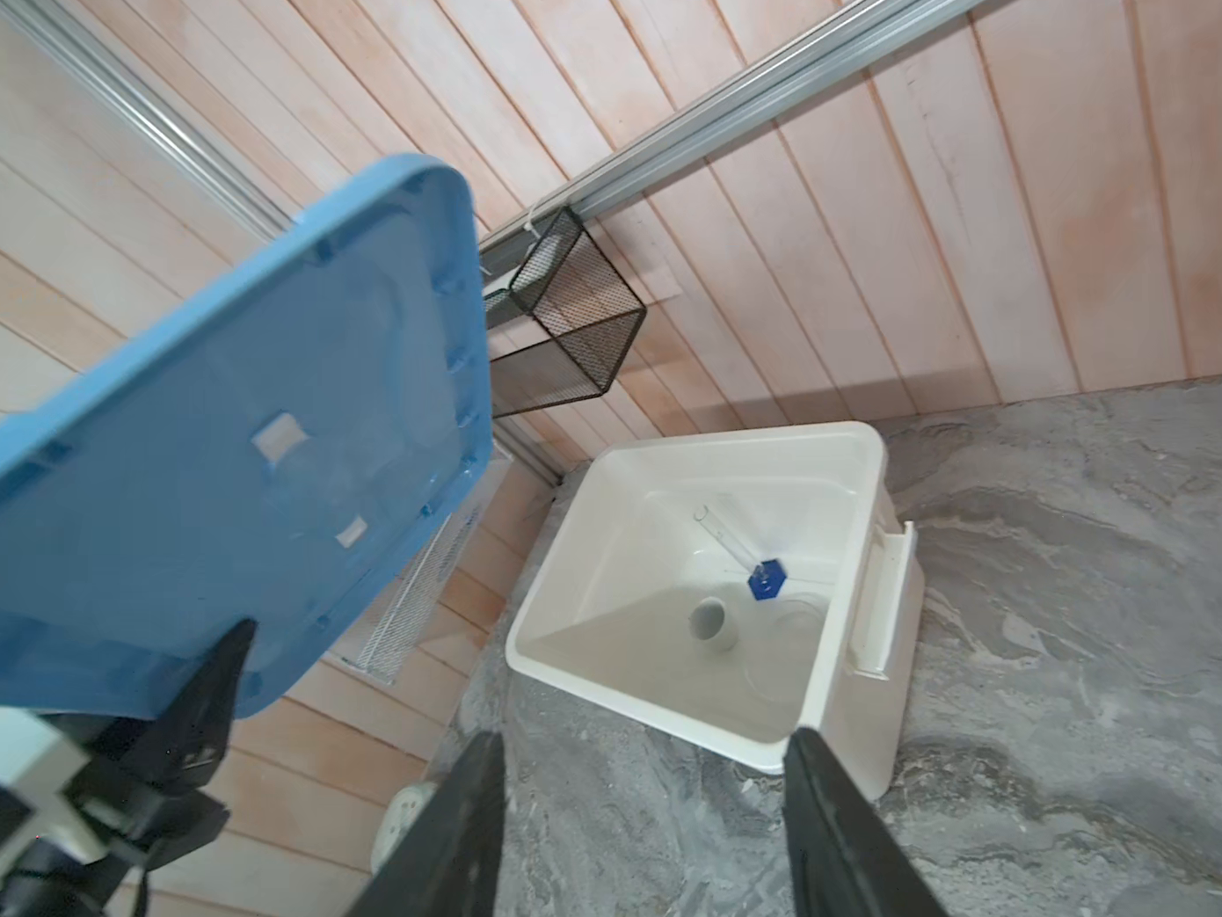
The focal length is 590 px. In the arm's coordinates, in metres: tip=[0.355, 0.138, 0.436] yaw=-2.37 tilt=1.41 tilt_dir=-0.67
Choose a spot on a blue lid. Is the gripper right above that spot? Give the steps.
Blue lid: at (240, 473)
Going straight down, the gripper lands: below the picture
Gap right in the picture ~ -0.192 m
Gap up in the picture ~ 0.155 m
Picture right, in the arm's axes = (cos(yaw), sin(yaw)) = (cos(-2.37), sin(-2.37)) = (-0.717, -0.697)
Picture up, in the arm's axes = (-sin(yaw), cos(yaw)) = (0.697, -0.717)
Move = gap right * picture right + gap up * picture up = -0.192 * (-0.717, -0.697) + 0.155 * (0.697, -0.717) = (0.246, 0.023) m
Goal = tip + move = (0.355, 0.138) + (0.246, 0.023) = (0.601, 0.161) m
Distance to move = sqrt(0.246**2 + 0.023**2) = 0.247 m
Lined up (within 0.02 m)? 0.247 >= 0.02, so no
